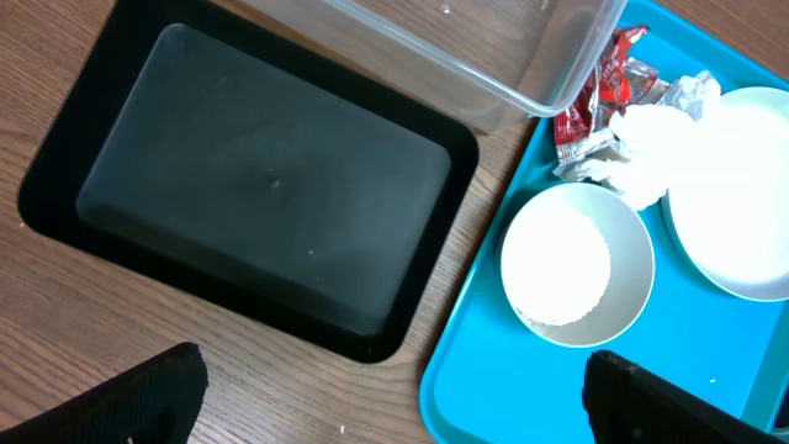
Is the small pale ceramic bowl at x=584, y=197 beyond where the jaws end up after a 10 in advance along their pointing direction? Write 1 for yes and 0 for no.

0

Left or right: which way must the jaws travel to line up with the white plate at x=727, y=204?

Right.

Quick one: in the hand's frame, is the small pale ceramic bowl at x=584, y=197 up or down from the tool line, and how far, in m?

Down by 0.047 m.

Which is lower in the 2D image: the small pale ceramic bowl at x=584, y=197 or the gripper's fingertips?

The gripper's fingertips.

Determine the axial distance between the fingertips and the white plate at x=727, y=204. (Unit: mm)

Approx. 261 mm.

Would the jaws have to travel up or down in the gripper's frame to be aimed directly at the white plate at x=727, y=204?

Down.

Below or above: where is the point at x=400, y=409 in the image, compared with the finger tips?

Below.

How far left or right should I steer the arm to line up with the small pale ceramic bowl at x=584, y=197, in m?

Right by 0.148 m.

